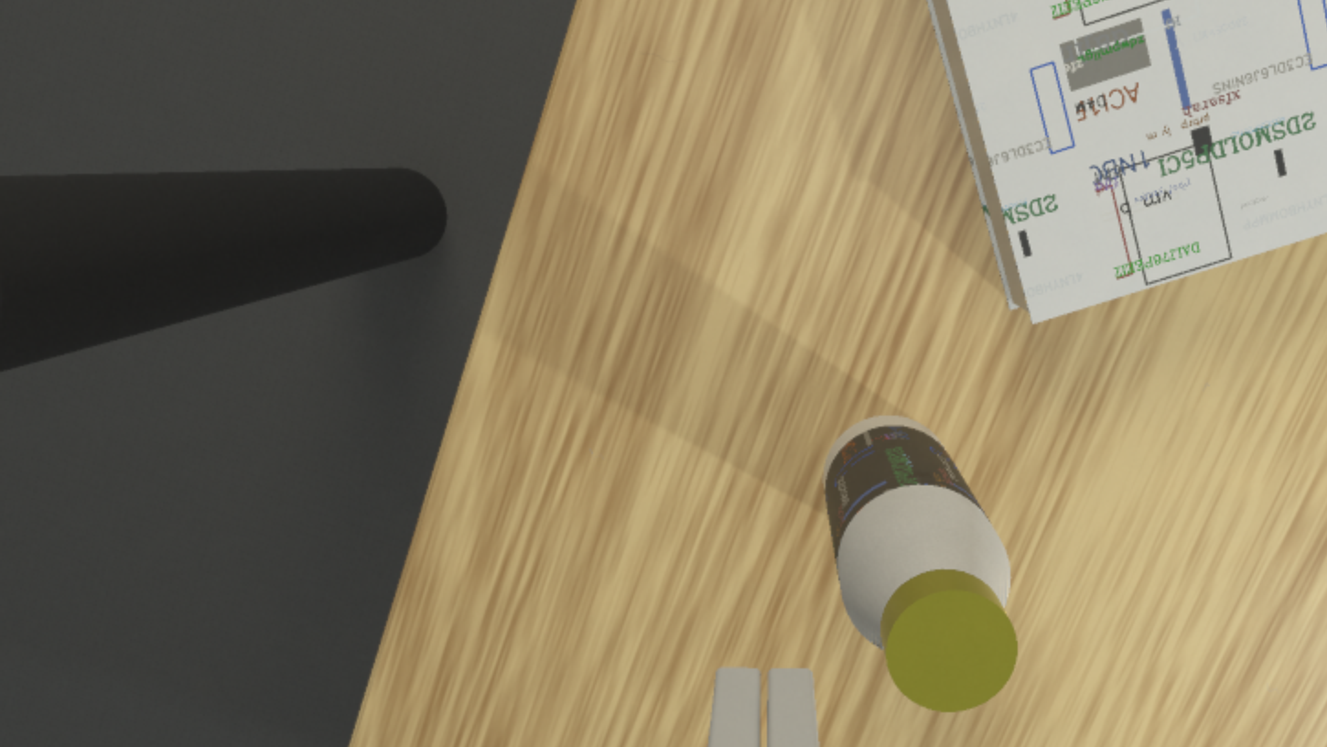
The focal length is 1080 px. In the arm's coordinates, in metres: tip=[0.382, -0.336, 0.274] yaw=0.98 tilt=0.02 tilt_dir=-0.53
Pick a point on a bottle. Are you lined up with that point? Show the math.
Bottle: pixel (919, 564)
Going straight down, the gripper lands at: (766, 398)
Error right in the image ~ 0.037 m
Error up in the image ~ -0.015 m
Image right, in the arm's axes = (cos(yaw), sin(yaw)) = (cos(0.98), sin(0.98)) = (0.557, 0.830)
Image up, in the arm's axes = (-sin(yaw), cos(yaw)) = (-0.830, 0.557)
Move = error right * image right + error up * image up = 0.037 * (0.557, 0.830) + (-0.015) * (-0.830, 0.557) = (0.033, 0.022) m
Goal = tip + move = (0.382, -0.336) + (0.033, 0.022) = (0.415, -0.314) m
Distance to move = sqrt(0.033**2 + 0.022**2) = 0.040 m
Lined up (within 0.02 m)? 0.040 >= 0.02, so no
